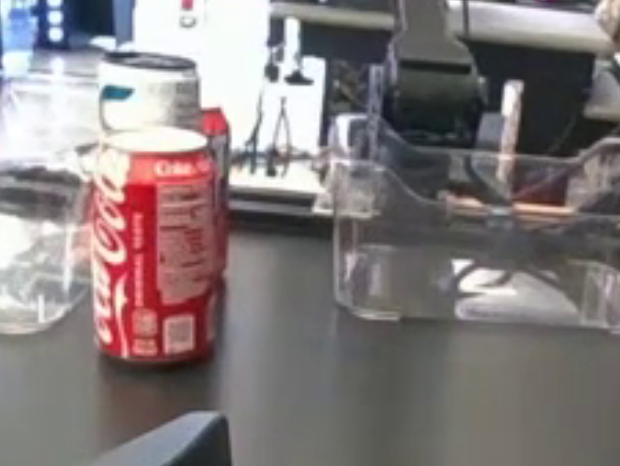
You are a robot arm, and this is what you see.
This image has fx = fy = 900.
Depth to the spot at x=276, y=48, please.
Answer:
52.0 inches
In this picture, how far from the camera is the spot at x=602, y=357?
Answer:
21.6 inches
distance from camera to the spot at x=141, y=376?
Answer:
20.0 inches
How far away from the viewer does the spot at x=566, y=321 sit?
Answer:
23.3 inches
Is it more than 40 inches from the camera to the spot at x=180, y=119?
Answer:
no
